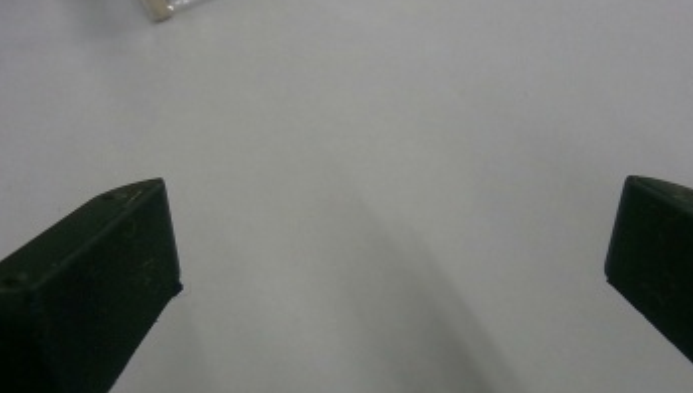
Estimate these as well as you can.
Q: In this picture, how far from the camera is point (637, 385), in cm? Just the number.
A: 13.3
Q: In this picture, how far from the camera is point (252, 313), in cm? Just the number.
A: 15.9
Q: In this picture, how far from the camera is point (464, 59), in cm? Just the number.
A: 21.5
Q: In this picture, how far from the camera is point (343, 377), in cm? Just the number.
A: 14.4
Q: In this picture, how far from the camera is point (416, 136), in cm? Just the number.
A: 19.3
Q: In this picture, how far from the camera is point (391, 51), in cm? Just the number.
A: 22.2
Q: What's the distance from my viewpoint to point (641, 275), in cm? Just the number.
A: 7.8
